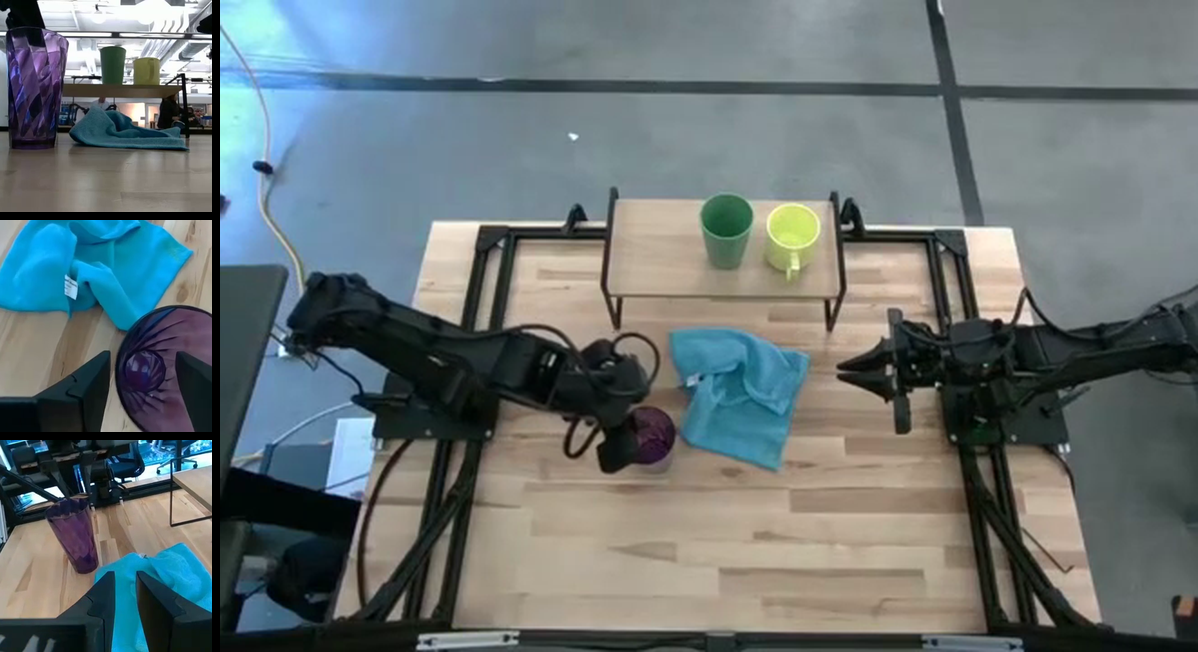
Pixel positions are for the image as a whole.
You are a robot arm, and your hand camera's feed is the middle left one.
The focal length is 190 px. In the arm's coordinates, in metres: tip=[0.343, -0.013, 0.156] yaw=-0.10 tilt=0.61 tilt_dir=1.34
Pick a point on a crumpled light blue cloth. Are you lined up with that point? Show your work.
Crumpled light blue cloth: pixel (57, 273)
Going straight down, the gripper lands at: (125, 370)
Gap right in the image ≈ -0.093 m
Gap up in the image ≈ 0.121 m
Image right, in the arm's axes = (cos(yaw), sin(yaw)) = (cos(-0.10), sin(-0.10)) = (0.995, -0.100)
Image up, in the arm's axes = (-sin(yaw), cos(yaw)) = (0.100, 0.995)
Move = gap right * image right + gap up * image up = -0.093 * (0.995, -0.100) + 0.121 * (0.100, 0.995) = (-0.080, 0.130) m
New position = tip + move = (0.343, -0.013) + (-0.080, 0.130) = (0.263, 0.117) m
Length of the move = sqrt((-0.080)^2 + 0.130^2) = 0.153 m
Lined up (within 0.02 m)? 0.153 >= 0.02, so no
